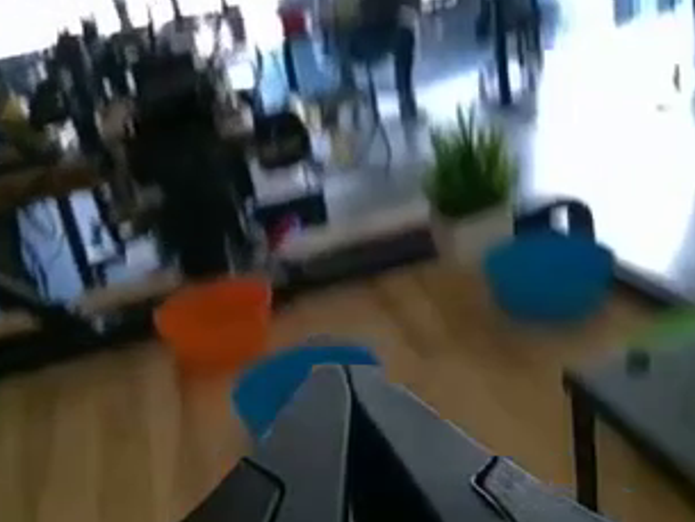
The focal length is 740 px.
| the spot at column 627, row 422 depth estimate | 29.4 centimetres |
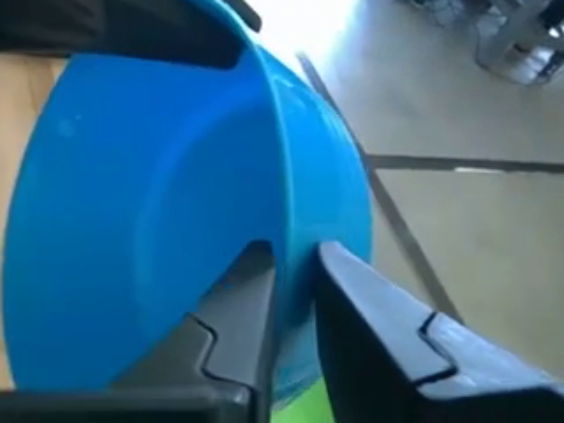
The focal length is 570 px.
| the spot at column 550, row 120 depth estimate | 313.5 centimetres |
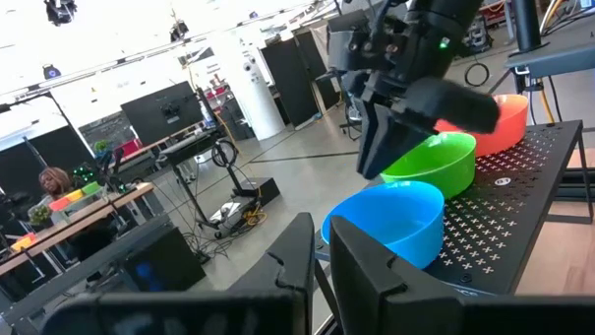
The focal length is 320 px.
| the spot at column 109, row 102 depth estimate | 420.5 centimetres |
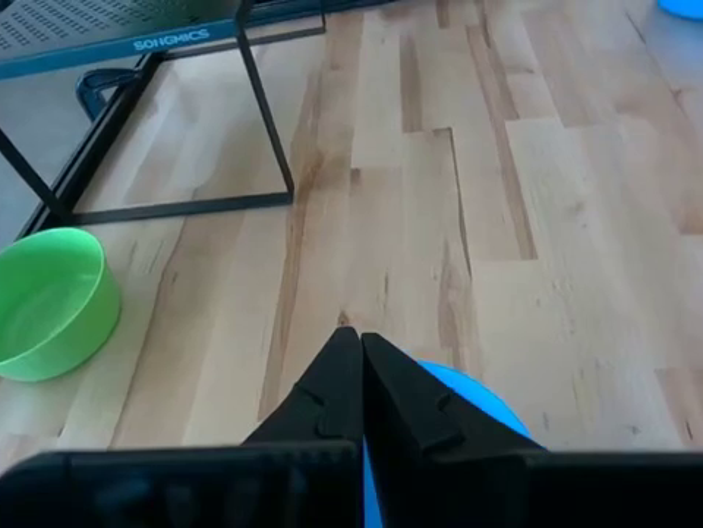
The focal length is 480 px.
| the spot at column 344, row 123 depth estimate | 45.3 centimetres |
